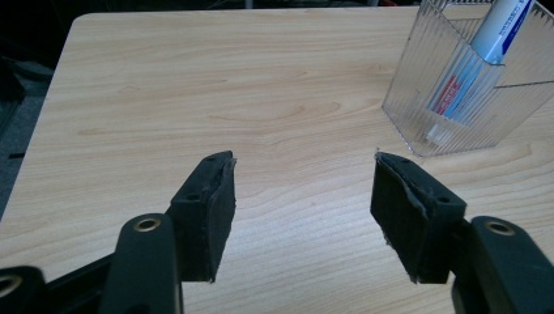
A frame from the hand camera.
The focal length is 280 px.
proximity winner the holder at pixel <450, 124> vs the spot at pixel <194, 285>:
spot at pixel <194, 285>
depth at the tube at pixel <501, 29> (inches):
9.1
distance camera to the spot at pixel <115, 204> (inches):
8.4
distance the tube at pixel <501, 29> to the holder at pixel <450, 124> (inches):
3.4
